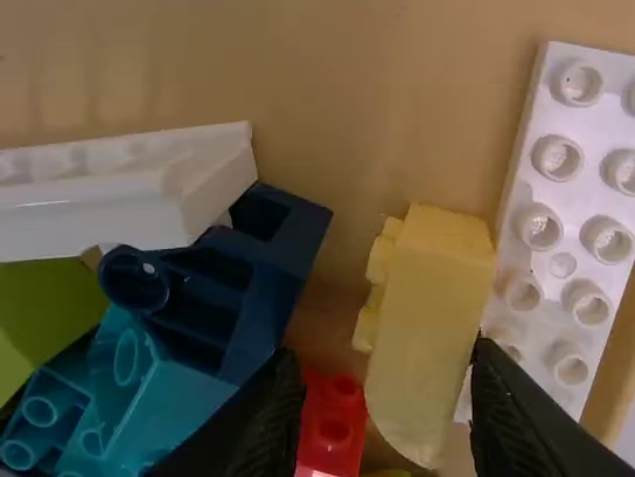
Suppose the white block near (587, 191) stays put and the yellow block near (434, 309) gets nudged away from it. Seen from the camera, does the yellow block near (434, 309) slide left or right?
left

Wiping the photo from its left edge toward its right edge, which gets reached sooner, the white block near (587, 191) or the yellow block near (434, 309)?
the yellow block

